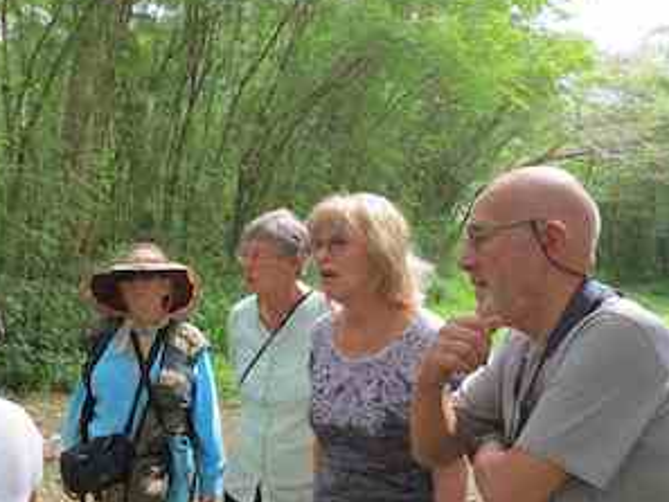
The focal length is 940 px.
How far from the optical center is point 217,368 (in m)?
8.28

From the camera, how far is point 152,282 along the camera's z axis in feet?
8.62

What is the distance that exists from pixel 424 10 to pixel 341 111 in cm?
149

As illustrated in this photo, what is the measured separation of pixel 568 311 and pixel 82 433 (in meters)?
1.69

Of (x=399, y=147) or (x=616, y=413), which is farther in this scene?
(x=399, y=147)

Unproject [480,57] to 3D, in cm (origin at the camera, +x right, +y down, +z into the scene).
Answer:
(160, -213, 1085)

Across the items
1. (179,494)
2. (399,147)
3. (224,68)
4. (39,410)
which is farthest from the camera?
(399,147)

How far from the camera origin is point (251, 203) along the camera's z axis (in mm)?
10179

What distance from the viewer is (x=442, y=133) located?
14.9 m

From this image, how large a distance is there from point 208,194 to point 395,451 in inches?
299

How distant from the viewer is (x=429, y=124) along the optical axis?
14.5 meters

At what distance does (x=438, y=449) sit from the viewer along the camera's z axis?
5.36 ft

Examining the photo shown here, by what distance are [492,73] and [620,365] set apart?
1015 centimetres

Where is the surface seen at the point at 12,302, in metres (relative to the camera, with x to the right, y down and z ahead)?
(-2.51, 0.40, 7.12)

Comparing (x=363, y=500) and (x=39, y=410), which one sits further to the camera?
(x=39, y=410)

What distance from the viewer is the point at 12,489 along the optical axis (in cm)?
141

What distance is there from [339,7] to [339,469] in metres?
7.78

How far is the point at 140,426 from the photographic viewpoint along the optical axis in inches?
103

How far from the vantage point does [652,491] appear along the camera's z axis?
1376 mm

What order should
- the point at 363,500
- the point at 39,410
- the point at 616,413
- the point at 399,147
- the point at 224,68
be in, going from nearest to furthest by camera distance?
the point at 616,413
the point at 363,500
the point at 39,410
the point at 224,68
the point at 399,147

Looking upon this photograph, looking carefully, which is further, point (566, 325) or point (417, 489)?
point (417, 489)

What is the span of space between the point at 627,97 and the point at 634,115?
3.97 feet

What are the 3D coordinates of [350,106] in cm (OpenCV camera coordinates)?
(16, -164, 1102)
